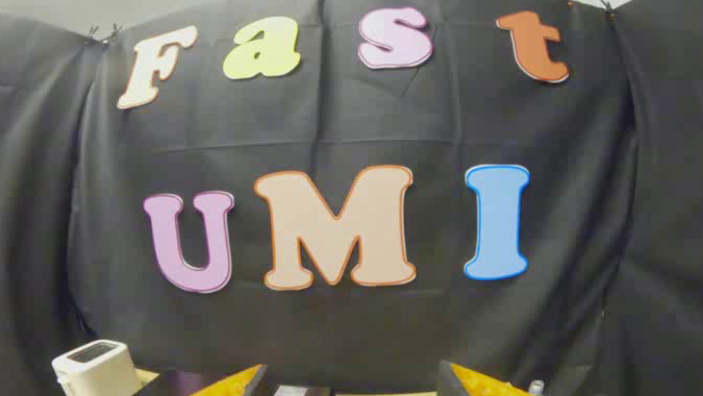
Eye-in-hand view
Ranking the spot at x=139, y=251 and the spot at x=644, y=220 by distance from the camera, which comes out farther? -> spot at x=139, y=251
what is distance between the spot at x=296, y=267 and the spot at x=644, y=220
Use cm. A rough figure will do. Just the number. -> 92
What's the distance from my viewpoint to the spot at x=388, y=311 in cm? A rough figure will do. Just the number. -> 75
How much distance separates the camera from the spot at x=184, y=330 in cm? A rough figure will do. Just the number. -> 79
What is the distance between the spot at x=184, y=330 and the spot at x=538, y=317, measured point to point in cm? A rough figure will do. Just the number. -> 95
